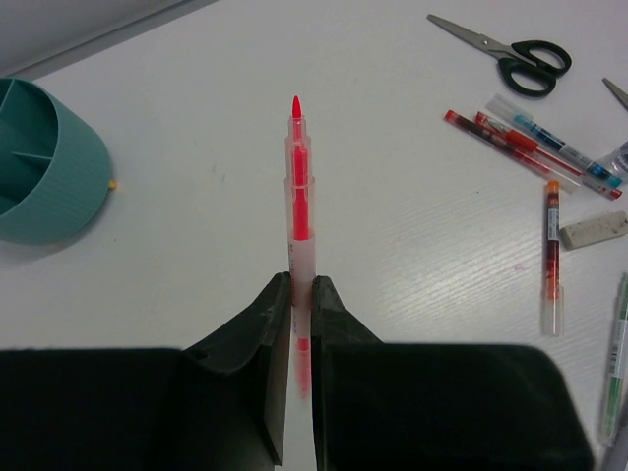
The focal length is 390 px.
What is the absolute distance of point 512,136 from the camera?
0.37m

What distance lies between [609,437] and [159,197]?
0.46 meters

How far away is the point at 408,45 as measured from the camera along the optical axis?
16.55 inches

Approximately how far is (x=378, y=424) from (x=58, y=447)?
0.082ft

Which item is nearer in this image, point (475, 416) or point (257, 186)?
point (475, 416)

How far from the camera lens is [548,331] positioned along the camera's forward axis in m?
0.32

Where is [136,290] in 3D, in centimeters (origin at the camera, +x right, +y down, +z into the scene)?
(-17.9, 5.6, 38.6)

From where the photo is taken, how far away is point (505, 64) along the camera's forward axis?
392 mm

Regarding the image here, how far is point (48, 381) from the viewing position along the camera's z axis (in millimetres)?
33

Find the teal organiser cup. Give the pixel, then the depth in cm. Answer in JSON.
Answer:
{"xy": [44, 162], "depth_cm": 33.9}

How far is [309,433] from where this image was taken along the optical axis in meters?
0.33

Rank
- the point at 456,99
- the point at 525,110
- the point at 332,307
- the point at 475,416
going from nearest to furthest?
the point at 475,416
the point at 332,307
the point at 525,110
the point at 456,99

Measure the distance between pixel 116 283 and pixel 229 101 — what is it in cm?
23.0

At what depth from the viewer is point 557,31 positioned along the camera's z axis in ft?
1.31

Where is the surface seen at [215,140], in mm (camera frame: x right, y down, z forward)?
(-108, -104, 422)

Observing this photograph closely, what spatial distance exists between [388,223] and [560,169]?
16.8 centimetres

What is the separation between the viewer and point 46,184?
328 mm

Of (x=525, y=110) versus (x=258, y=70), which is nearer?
(x=525, y=110)
